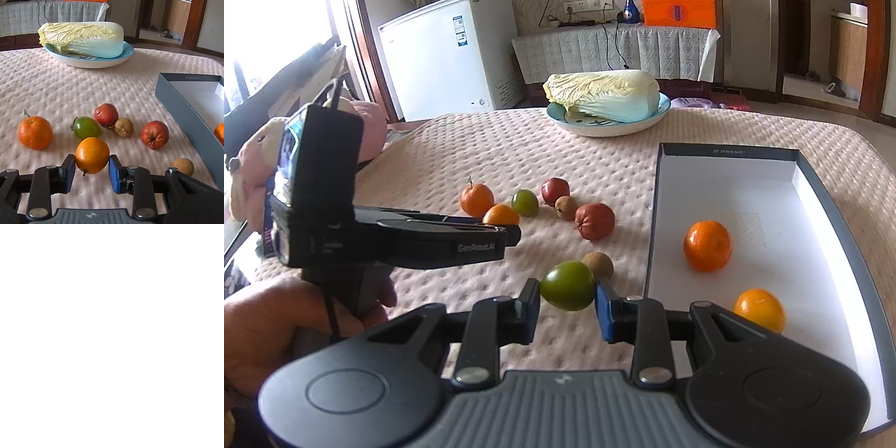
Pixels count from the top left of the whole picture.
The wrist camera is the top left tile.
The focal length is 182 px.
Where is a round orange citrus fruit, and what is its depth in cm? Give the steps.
Pixel: (92, 155)
Edge pixels: (81, 141), (102, 169)
Apparent size = √((102 - 81)² + (169 - 141)²) = 35 px
Real size ≈ 2.9 cm
Depth = focal length × real size / apparent size = 182 × 2.9 / 35 = 15.1 cm
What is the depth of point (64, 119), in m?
0.239
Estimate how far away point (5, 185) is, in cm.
7.7
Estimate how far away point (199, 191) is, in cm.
7.3
